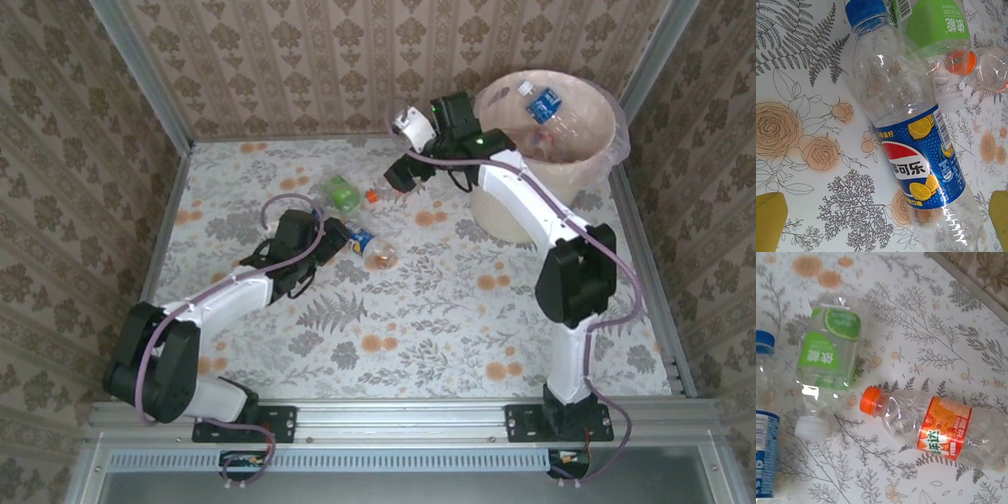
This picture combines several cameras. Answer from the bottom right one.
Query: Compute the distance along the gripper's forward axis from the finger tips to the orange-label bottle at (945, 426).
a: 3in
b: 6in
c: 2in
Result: b: 6in
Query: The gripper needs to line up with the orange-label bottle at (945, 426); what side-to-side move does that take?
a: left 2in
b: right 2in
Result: b: right 2in
